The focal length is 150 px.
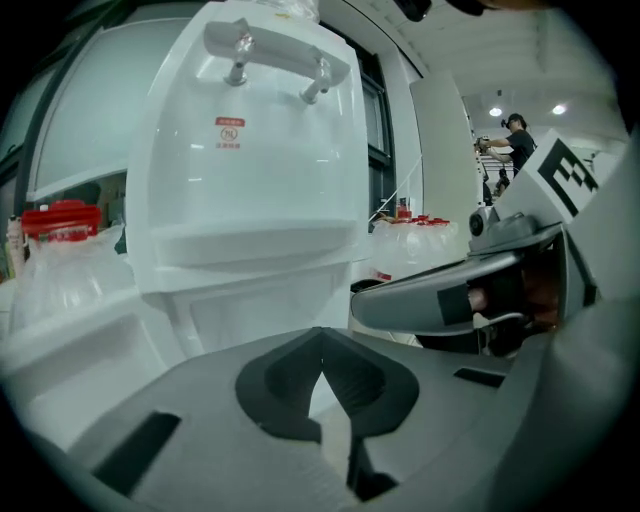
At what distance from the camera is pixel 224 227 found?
127 millimetres

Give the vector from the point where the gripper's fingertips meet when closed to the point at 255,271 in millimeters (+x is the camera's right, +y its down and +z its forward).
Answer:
(-73, -36, 34)

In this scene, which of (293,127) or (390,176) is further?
(390,176)

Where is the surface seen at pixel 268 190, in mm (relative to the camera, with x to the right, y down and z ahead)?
(-61, -75, 164)

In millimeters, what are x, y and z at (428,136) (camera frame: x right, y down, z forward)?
(859, -945, 869)

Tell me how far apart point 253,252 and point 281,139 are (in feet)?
0.477

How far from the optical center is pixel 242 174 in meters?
0.146

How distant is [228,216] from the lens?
14.5 centimetres

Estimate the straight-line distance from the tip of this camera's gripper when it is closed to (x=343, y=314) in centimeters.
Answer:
19.4

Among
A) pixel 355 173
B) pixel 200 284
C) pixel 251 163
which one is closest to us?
pixel 200 284

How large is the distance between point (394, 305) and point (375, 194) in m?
1.489

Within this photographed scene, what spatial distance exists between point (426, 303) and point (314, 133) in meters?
0.234

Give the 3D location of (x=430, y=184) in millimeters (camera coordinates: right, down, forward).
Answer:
(850, -544, 961)

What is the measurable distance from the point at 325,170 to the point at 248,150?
0.104 meters

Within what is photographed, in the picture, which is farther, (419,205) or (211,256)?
(419,205)

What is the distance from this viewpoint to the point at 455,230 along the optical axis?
0.836 m

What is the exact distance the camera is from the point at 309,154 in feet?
0.596

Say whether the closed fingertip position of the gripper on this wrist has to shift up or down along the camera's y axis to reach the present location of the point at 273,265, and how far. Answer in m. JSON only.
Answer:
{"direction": "up", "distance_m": 0.042}

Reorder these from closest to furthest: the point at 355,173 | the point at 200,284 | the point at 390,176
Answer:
the point at 200,284 < the point at 355,173 < the point at 390,176

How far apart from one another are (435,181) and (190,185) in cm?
137.9

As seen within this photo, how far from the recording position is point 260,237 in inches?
5.52

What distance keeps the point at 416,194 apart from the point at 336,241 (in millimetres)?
1215

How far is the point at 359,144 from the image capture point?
0.195 metres

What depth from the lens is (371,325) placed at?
0.311 feet

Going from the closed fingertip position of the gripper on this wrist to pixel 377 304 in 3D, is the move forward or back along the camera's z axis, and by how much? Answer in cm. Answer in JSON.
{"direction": "back", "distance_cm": 1.9}

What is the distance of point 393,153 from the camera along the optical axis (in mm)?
1147

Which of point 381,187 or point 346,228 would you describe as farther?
point 381,187
